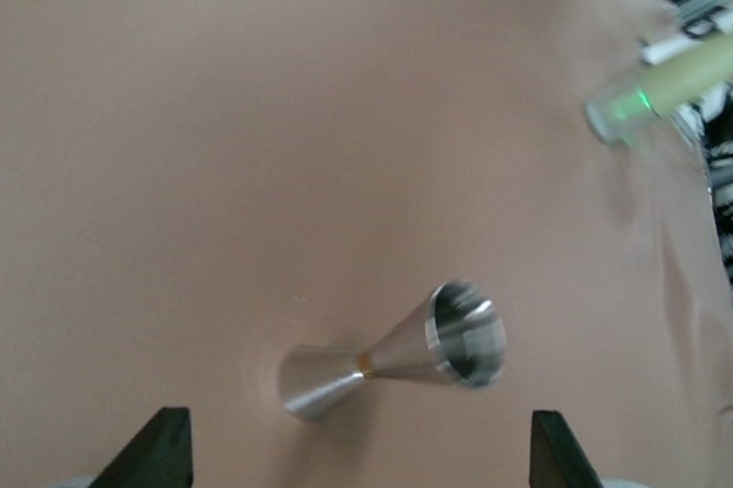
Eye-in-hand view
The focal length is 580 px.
<question>What distance lies between the jigger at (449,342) and the tips of the gripper, in inches? A rough figure will do.</question>
<answer>4 in</answer>
